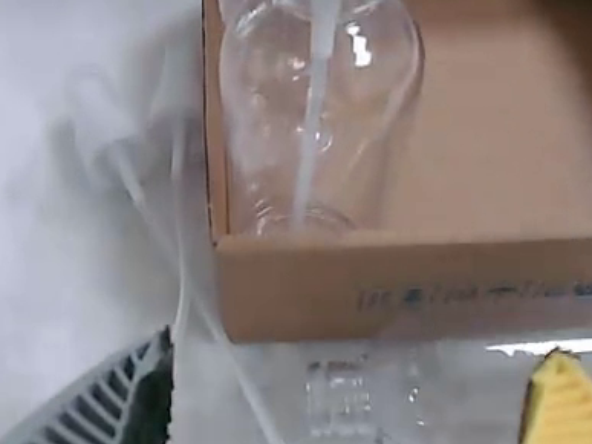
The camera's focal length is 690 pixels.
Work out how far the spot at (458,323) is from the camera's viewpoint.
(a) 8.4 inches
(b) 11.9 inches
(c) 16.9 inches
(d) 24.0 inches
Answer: (a) 8.4 inches
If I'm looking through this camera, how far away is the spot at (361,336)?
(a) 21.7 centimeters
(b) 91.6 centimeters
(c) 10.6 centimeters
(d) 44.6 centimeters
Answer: (a) 21.7 centimeters
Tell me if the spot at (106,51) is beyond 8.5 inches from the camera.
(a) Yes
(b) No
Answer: (a) Yes
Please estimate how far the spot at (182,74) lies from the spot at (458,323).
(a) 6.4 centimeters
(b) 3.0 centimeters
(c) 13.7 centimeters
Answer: (c) 13.7 centimeters
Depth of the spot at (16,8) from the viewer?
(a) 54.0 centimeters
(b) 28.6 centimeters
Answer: (b) 28.6 centimeters
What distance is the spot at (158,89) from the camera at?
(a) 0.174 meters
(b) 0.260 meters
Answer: (b) 0.260 meters
